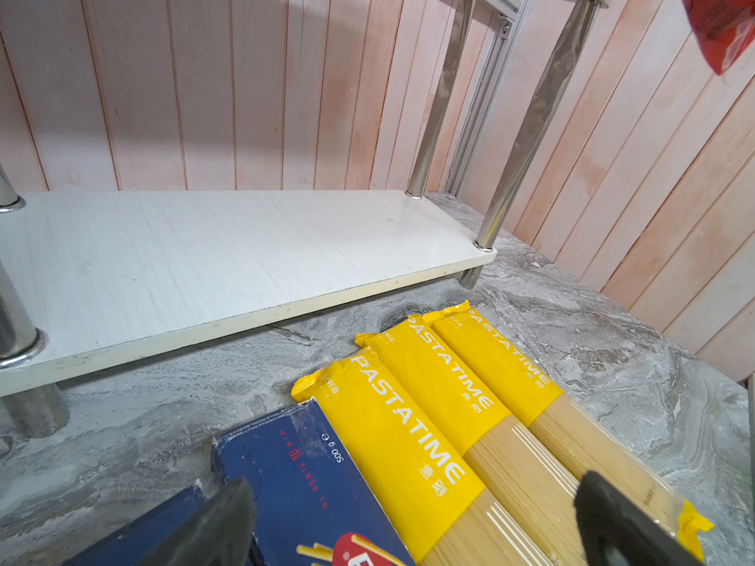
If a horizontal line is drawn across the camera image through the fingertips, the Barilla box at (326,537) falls below it.
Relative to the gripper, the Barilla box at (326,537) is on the left.
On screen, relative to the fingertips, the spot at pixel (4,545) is lower.
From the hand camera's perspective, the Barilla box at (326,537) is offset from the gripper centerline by 0.10 m down.
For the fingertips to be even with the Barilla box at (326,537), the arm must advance 0.04 m.
